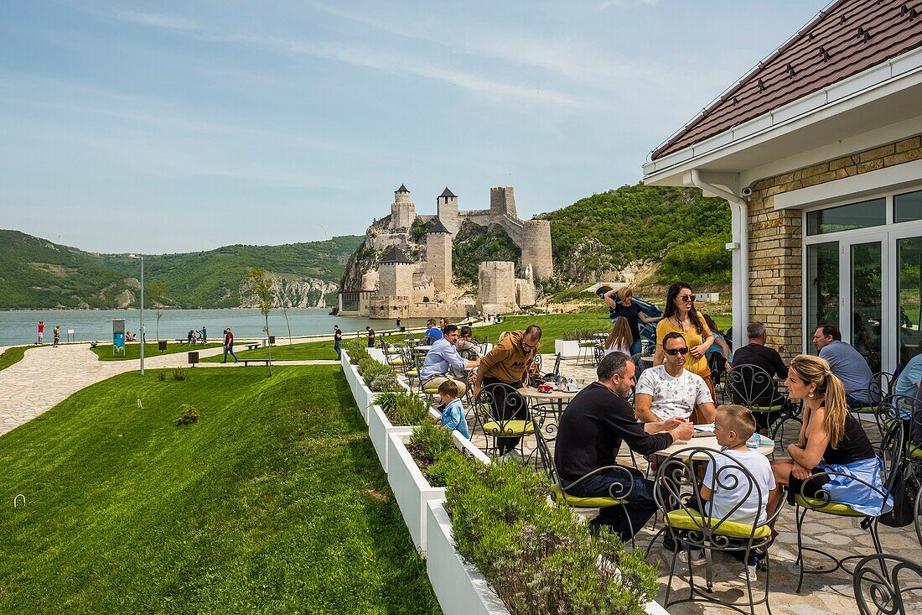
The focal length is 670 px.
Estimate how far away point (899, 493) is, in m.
3.916
